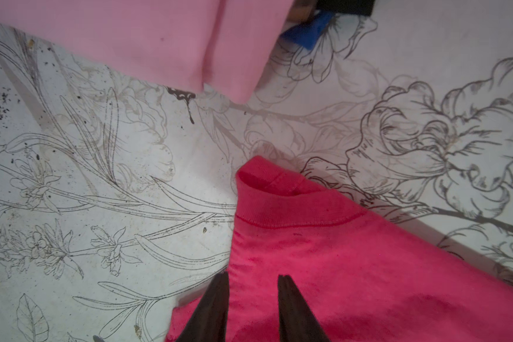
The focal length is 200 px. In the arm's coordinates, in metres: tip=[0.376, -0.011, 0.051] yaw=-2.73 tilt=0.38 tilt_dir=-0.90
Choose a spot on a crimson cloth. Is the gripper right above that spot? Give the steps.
Crimson cloth: pixel (393, 296)
Going straight down, the gripper lands at: (259, 257)
Offset right in the picture ≈ 0.083 m
Offset up in the picture ≈ -0.025 m
Picture right, in the arm's axes = (cos(yaw), sin(yaw)) = (cos(-2.73), sin(-2.73)) = (-0.916, -0.400)
Picture up, in the arm's axes = (-sin(yaw), cos(yaw)) = (0.400, -0.916)
Move = offset right · picture right + offset up · picture up = 0.083 · (-0.916, -0.400) + (-0.025) · (0.400, -0.916) = (-0.086, -0.010) m
New position = tip + move = (0.376, -0.011) + (-0.086, -0.010) = (0.290, -0.021) m
Length of the move = √((-0.086)² + (-0.010)²) = 0.087 m
Lined up (within 0.02 m)? 0.087 ≥ 0.02, so no
